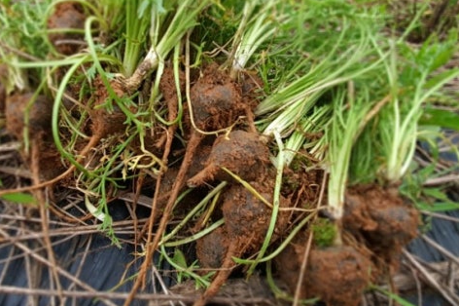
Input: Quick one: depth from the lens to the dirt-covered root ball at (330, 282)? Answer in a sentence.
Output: From where the picture was taken, the dirt-covered root ball at (330, 282) is about 30.2 cm away.
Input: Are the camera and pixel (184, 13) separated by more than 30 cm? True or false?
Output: true
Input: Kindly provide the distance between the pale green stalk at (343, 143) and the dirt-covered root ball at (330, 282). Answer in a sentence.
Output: distance from the pale green stalk at (343, 143) to the dirt-covered root ball at (330, 282) is roughly 10.2 cm
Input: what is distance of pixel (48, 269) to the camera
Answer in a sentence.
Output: Relative to the camera, pixel (48, 269) sits at a depth of 36.3 cm.
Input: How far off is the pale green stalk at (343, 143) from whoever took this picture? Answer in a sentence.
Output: Relative to the camera, the pale green stalk at (343, 143) sits at a depth of 33.9 cm.
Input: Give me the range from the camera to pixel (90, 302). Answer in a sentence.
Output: Pixel (90, 302) sits 34.4 cm from the camera.
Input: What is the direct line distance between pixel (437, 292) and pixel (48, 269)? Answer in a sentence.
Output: From pixel (437, 292) to pixel (48, 269) it is 30.4 cm.
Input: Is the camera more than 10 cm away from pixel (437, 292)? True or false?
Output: true
